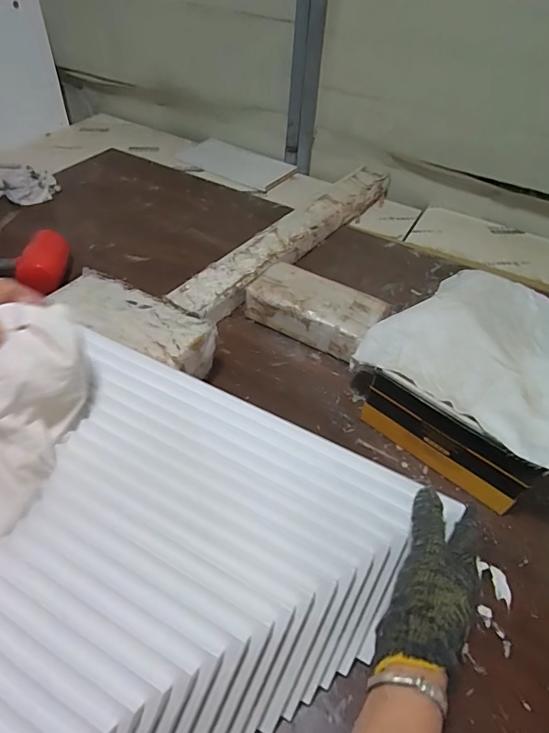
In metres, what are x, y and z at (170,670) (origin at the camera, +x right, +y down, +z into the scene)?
(-0.073, 0.211, 0.306)

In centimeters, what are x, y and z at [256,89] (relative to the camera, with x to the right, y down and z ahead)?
(-4.7, -72.1, 114.6)

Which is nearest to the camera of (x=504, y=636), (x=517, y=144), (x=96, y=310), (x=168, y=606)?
(x=168, y=606)

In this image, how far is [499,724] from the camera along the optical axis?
1.239 feet

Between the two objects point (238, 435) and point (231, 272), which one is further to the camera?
point (231, 272)

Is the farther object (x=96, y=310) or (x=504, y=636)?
(x=96, y=310)

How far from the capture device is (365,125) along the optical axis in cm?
102.5

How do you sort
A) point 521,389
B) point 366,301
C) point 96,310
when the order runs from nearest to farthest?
point 521,389
point 96,310
point 366,301

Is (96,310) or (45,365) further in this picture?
(96,310)

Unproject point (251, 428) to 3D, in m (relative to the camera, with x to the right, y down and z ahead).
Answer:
(-0.024, 0.063, 0.453)

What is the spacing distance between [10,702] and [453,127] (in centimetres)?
114.8

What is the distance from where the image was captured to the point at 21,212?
0.897 m

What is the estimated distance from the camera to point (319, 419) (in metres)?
0.592

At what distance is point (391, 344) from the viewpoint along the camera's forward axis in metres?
0.556

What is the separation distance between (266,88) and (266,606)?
1196mm

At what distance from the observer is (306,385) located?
628 mm

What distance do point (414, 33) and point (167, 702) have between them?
115.0cm

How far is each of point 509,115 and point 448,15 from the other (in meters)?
0.228

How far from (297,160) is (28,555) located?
1057 millimetres

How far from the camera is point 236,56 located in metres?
1.139

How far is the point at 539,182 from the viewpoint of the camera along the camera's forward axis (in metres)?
0.956

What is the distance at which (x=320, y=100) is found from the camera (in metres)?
1.033

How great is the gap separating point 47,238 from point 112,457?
487 mm
